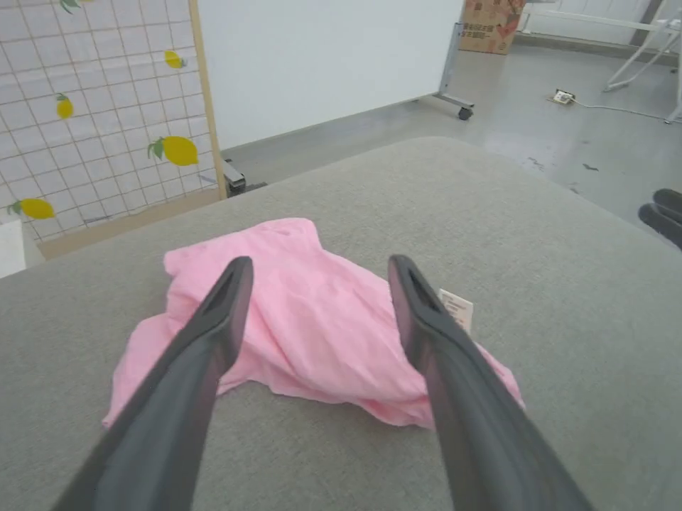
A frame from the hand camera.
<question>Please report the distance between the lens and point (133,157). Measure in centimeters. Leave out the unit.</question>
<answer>75</answer>
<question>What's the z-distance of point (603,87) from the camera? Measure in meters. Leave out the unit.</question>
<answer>2.10</answer>
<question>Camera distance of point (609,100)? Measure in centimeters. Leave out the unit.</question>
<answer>194</answer>
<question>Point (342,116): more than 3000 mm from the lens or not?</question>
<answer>Nope</answer>
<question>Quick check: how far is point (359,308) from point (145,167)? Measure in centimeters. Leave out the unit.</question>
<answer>77</answer>
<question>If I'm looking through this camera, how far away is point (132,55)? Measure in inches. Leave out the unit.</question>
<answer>25</answer>
